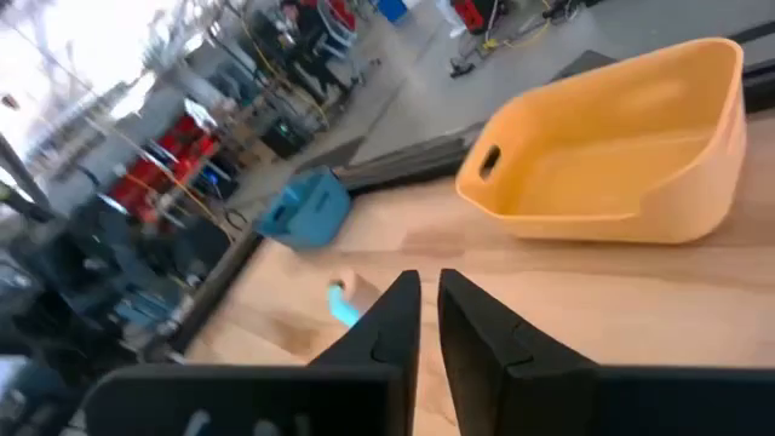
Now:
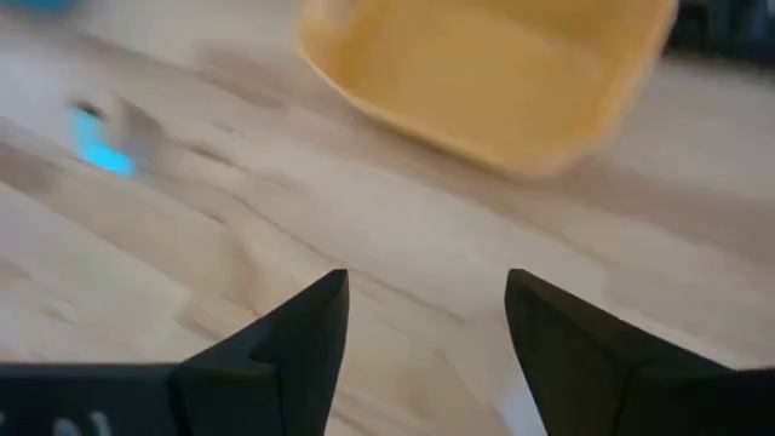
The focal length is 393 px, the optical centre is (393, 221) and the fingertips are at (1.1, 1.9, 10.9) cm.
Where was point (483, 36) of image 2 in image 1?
[607, 157]
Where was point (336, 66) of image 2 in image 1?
[494, 204]
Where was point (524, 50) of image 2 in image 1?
[644, 152]
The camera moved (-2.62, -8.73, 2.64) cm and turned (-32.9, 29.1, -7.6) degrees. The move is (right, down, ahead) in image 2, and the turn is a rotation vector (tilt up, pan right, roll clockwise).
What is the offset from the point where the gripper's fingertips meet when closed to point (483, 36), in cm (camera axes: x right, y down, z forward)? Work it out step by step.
Same point in image 1: (607, 157)
Lens distortion: small
Without the rotation = (607, 157) rotated by (32.9, -29.1, 7.6) degrees = (433, -79)
Parallax in y = -79 - 36 = -115 px
Pixels from centre = -79 - 221 = -300 px
Depth = (focal length × move down - pixels from centre × move ahead) / parallax = (393 × (-8.73) - (-300) × 2.64) / (-115) = (-3430.89 - (-792)) / (-115) = -2638.89 / (-115) = 22.9 cm
Right of the camera = (x - centre x) × depth / focal length = (483 - 393) × 22.9 / 393 = 5.2 cm
Down from the camera = (y - centre y) × depth / focal length = (36 - 221) × 22.9 / 393 = -10.8 cm
From the fingertips = (right, down, depth) - fingertips = (5.2, -10.8, 22.9) - (1.1, 1.9, 10.9) = (4.1, -12.7, 12.0) cm
Between the fingers? no
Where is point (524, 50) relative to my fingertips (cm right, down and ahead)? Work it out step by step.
Same point in image 1: (644, 152)
Lens distortion: small
Without the rotation = (644, 152) rotated by (32.9, -29.1, 7.6) degrees = (467, -72)
Parallax in y = -72 - 50 = -122 px
Pixels from centre = -72 - 221 = -293 px
Depth = (focal length × move down - pixels from centre × move ahead) / parallax = (393 × (-8.73) - (-293) × 2.64) / (-122) = (-3430.89 - (-773.52)) / (-122) = -2657.37 / (-122) = 21.8 cm
Right of the camera = (x - centre x) × depth / focal length = (524 - 393) × 21.8 / 393 = 7.3 cm
Down from the camera = (y - centre y) × depth / focal length = (50 - 221) × 21.8 / 393 = -9.5 cm
From the fingertips = (right, down, depth) - fingertips = (7.3, -9.5, 21.8) - (1.1, 1.9, 10.9) = (6.2, -11.4, 10.9) cm
Between the fingers? no
